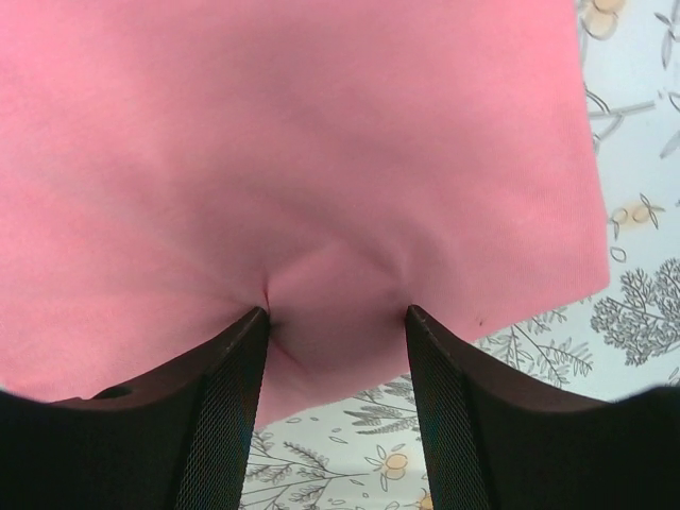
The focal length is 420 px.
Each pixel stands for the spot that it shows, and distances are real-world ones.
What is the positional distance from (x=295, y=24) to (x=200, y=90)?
0.033 metres

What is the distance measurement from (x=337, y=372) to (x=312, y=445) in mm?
46

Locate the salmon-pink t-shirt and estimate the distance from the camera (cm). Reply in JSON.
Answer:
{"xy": [319, 138], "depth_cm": 13.0}

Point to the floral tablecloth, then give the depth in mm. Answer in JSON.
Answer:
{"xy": [638, 265], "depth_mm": 170}

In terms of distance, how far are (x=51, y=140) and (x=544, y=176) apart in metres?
0.159

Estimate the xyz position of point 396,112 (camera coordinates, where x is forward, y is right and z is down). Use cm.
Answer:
(13.0, 1.8, -4.6)

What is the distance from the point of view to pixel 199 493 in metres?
0.076

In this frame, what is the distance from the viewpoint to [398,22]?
0.120m

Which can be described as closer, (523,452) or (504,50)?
(523,452)

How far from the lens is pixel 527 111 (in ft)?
0.447

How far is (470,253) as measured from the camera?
154 millimetres

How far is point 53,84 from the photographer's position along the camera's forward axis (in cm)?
11.5

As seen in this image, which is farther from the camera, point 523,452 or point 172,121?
point 172,121

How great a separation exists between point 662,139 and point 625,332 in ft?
0.272

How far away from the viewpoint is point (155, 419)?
0.059m

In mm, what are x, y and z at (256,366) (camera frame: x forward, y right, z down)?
(123, -25, 31)

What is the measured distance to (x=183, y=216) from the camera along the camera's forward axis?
134mm

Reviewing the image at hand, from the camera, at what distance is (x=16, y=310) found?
0.138 m

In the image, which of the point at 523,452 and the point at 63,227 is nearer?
the point at 523,452
